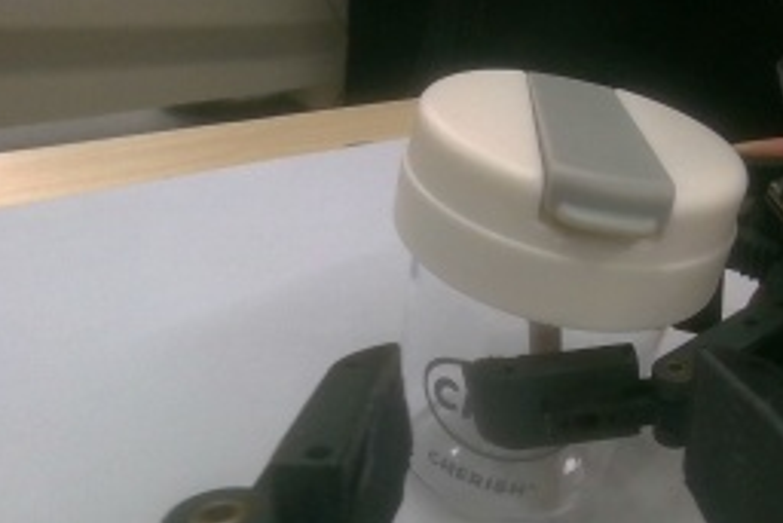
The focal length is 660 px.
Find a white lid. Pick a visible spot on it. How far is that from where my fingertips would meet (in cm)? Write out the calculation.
Where the fingertips would meet: pixel (543, 393), depth ≈ 11.2 cm
White lid: pixel (607, 264), depth ≈ 13.5 cm
Forward = object depth − fingertip depth = 13.5 − 11.2 = 2.3 cm
Right of the fingertips ≈ 1.5 cm
Down from the fingertips ≈ -2.5 cm
Straight-line distance = √(forward² + right² + down²) = √(2.3² + 1.5² + (-2.5)²) = 3.7 cm
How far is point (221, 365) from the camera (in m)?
0.234
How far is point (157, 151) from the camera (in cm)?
40.3
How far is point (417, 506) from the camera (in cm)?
20.3
